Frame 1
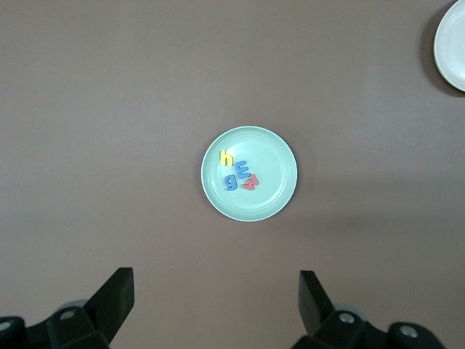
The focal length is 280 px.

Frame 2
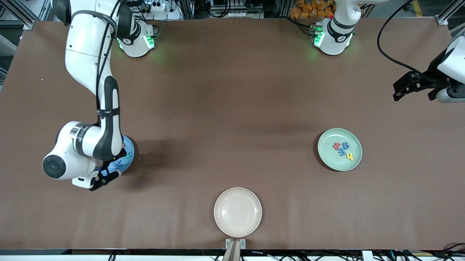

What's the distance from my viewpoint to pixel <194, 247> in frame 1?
0.63 m.
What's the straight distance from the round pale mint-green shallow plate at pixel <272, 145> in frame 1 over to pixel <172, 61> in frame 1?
0.28 m.
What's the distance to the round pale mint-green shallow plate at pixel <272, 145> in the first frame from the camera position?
0.59 m.
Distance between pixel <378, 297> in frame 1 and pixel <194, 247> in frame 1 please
0.43 m.
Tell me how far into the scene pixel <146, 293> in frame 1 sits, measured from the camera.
0.65 m.
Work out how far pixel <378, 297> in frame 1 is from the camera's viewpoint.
0.62 m.
